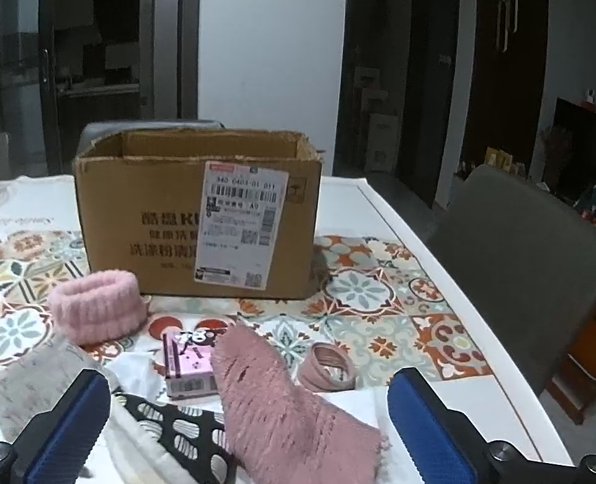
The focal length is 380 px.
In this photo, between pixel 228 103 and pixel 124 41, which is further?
pixel 124 41

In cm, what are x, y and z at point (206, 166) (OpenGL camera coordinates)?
(-7.7, 6.6, -31.6)

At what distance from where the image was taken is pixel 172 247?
0.35 meters

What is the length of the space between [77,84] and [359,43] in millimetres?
2906

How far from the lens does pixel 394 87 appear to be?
353.9 cm

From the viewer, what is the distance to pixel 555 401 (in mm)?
1188

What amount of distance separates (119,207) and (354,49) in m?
3.92

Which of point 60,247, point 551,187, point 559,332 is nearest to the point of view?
point 559,332

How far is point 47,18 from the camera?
1223 mm

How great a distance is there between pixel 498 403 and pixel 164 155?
1.487 feet

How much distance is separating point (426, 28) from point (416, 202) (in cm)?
159.1

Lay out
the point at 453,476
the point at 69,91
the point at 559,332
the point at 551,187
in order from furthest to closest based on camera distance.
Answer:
the point at 69,91 → the point at 551,187 → the point at 559,332 → the point at 453,476

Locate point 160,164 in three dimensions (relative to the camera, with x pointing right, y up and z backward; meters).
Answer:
(-0.117, 0.069, -0.310)

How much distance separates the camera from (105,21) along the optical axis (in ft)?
9.47

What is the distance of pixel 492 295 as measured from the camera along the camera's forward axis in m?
0.46

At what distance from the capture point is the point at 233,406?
207 millimetres

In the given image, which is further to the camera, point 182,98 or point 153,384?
point 182,98

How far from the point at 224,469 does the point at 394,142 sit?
3696 millimetres

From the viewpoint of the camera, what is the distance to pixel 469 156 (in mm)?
2435

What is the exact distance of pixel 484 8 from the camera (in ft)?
6.48

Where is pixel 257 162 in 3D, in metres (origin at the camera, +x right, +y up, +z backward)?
(-0.033, 0.068, -0.321)

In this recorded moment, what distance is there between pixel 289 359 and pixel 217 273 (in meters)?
0.11

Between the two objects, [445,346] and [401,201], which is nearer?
[445,346]
